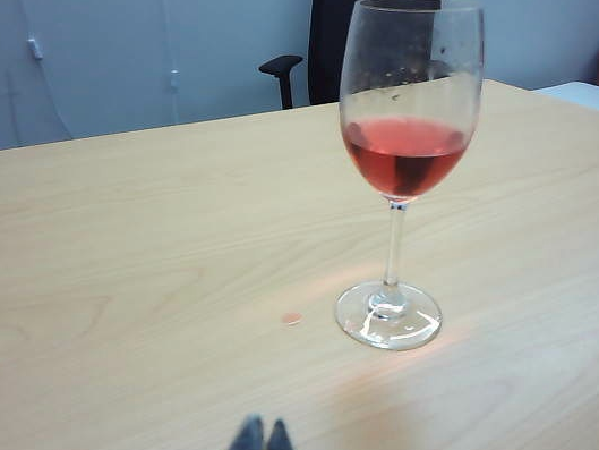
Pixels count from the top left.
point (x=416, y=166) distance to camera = 26.0 cm
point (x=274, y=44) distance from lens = 193.4 cm
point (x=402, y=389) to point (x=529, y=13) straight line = 248.5 cm
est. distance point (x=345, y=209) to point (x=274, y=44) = 158.3 cm
